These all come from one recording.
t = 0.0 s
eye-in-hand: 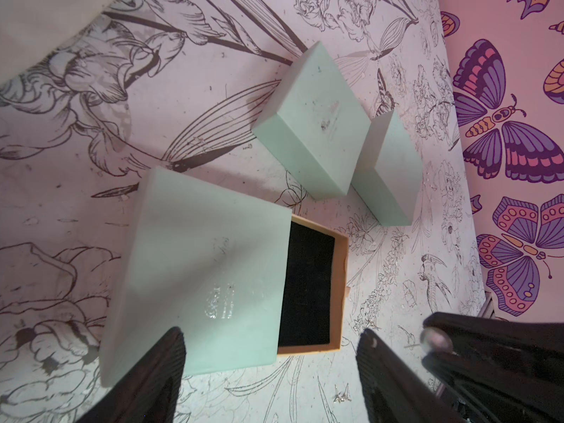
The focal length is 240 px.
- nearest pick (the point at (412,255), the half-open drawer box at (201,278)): The half-open drawer box at (201,278)
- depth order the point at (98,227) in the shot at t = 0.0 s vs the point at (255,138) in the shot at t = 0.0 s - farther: The point at (255,138) in the shot at t = 0.0 s
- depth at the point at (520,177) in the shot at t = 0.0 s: 52.6 cm
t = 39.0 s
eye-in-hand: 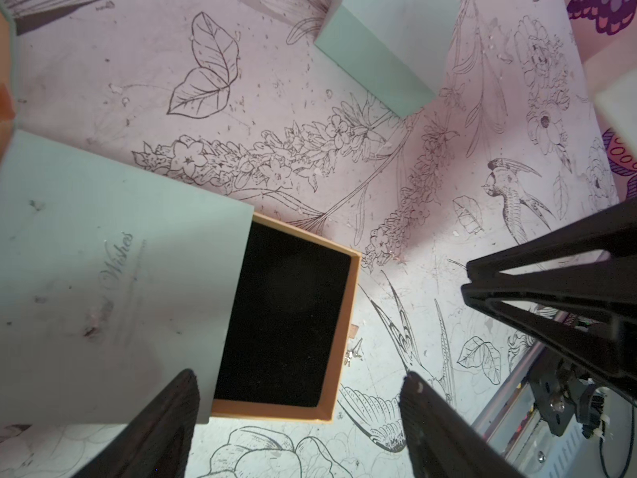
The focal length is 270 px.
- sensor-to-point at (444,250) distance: 24.8 cm
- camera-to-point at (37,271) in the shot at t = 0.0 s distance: 10.7 cm
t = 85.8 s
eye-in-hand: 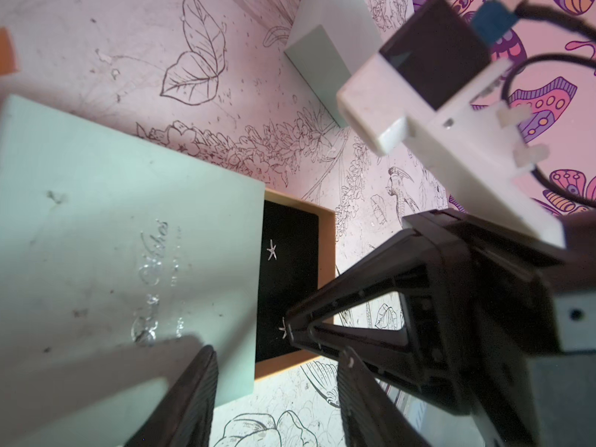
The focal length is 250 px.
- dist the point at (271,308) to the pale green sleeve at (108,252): 8.9 cm
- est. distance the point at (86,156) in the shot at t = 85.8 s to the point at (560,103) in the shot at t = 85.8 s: 71.6 cm
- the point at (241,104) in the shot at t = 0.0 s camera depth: 18.7 cm
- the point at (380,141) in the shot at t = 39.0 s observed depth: 21.9 cm
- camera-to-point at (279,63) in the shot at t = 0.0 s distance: 21.7 cm
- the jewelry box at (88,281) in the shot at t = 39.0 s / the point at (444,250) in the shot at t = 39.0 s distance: 25.0 cm
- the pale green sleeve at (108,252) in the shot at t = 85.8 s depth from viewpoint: 7.3 cm
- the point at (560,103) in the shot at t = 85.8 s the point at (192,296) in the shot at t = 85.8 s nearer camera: The point at (192,296) in the shot at t = 85.8 s
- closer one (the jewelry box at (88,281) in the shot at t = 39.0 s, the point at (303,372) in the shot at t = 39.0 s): The jewelry box at (88,281) in the shot at t = 39.0 s
